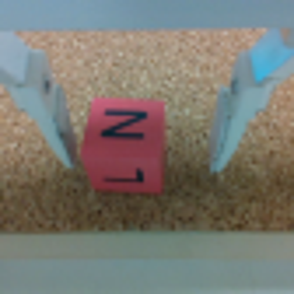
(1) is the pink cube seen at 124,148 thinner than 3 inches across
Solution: yes
